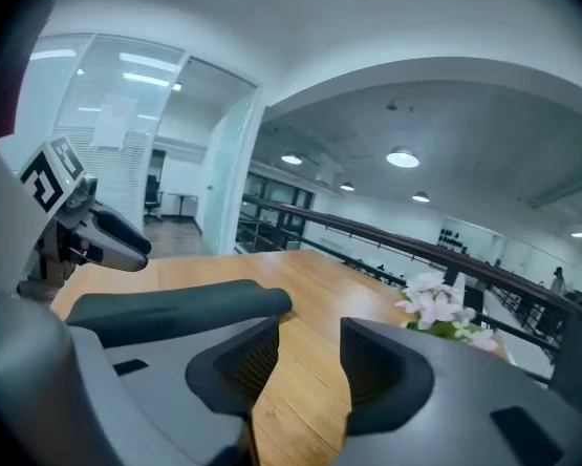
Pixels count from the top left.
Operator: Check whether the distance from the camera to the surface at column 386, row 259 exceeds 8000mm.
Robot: no
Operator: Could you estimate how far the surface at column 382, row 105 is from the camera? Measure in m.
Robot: 2.40m
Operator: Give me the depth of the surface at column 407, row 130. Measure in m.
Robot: 2.80m
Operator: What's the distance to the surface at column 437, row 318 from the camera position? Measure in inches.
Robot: 7in
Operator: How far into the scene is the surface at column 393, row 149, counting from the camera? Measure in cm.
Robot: 210cm
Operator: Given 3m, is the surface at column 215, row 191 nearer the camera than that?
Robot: yes
